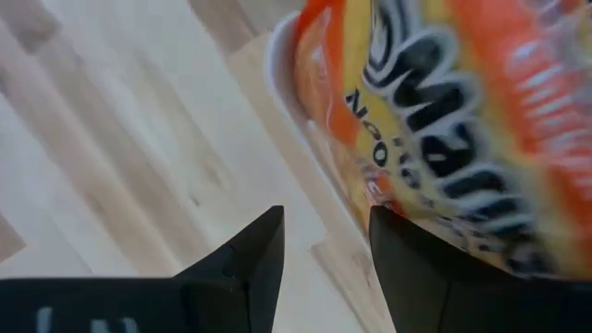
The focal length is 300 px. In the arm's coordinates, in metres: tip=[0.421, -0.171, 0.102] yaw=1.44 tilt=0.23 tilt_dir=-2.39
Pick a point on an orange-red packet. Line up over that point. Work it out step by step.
Orange-red packet: pixel (444, 120)
Spot straight below the gripper: (342, 163)
Error right in the picture ≈ 0.026 m
Error up in the picture ≈ 0.038 m
Picture right, in the arm's axes = (cos(yaw), sin(yaw)) = (cos(1.44), sin(1.44)) = (0.130, 0.991)
Picture up, in the arm's axes = (-sin(yaw), cos(yaw)) = (-0.991, 0.130)
Move = error right × picture right + error up × picture up = 0.026 × (0.130, 0.991) + 0.038 × (-0.991, 0.130) = (-0.034, 0.031) m
Goal = tip + move = (0.421, -0.171) + (-0.034, 0.031) = (0.387, -0.140) m
Length of the move = √((-0.034)² + 0.031²) = 0.046 m
Lined up already (within 0.02 m)? 0.046 ≥ 0.02, so no
